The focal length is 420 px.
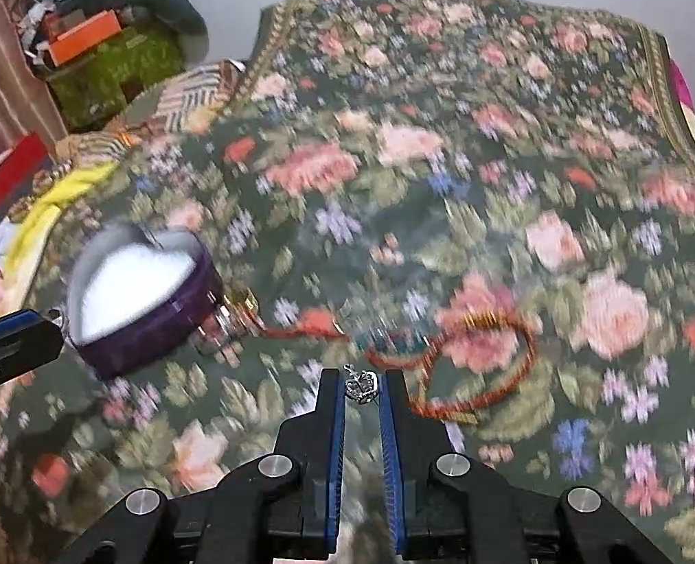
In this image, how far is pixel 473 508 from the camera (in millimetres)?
65

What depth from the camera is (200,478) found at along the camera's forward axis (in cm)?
17.6

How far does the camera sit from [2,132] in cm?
124.1

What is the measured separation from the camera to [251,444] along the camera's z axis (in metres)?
0.187

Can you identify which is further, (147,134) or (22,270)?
(147,134)

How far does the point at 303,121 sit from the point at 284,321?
0.180 metres

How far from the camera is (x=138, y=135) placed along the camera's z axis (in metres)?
0.931

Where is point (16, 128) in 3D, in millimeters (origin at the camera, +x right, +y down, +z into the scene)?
(-1384, -634, 1281)

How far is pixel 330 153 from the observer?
298mm

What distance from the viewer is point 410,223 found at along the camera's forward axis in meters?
0.247

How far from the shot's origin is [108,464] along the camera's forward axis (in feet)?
0.592

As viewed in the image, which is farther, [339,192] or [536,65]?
[536,65]

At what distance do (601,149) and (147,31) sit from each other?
166.4cm

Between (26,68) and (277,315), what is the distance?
1853mm

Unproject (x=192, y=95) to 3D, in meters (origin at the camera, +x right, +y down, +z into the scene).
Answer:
(-0.409, -0.491, 0.989)

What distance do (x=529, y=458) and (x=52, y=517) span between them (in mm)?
236

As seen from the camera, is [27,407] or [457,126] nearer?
[27,407]

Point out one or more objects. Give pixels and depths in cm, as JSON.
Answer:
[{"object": "dark floral bedspread", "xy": [505, 210], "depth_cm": 23.9}]
